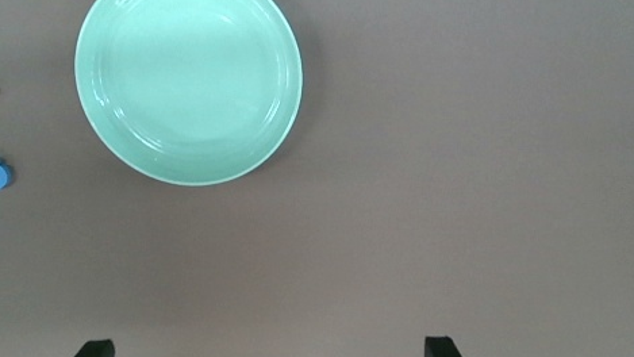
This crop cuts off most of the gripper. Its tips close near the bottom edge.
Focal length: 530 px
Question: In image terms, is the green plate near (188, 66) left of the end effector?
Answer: Yes.

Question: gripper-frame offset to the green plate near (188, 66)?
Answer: Left 9.2 cm; up 10.4 cm; forward 32.8 cm.

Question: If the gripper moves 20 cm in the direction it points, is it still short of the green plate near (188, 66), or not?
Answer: Yes.

